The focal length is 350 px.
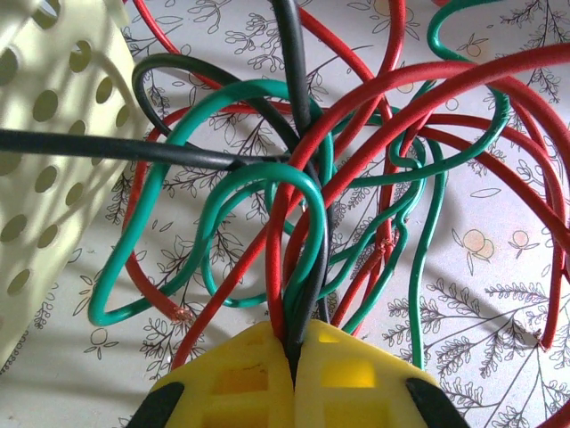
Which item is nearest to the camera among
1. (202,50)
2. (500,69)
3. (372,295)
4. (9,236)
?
(500,69)

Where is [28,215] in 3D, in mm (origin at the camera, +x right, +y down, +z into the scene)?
(-68, 0, 90)

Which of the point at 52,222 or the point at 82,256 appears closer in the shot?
the point at 52,222

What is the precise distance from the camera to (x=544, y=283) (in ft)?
0.45

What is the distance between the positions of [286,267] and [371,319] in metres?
0.07

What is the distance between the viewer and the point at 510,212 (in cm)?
14.4

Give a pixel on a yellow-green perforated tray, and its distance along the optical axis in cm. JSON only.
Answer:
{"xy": [26, 183], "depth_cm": 8.4}

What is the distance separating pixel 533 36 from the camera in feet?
0.54

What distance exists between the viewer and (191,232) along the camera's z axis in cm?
13.2

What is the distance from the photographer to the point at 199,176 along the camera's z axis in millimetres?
137

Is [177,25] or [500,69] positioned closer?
[500,69]

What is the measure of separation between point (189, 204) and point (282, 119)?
0.241 ft

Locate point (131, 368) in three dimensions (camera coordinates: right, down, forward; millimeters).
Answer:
(-55, 54, 120)

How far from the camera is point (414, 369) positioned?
6.6 cm

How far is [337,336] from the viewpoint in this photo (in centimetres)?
8.2

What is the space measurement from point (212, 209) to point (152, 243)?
0.07m

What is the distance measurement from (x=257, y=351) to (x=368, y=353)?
0.077ft

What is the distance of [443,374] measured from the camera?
12.7 cm
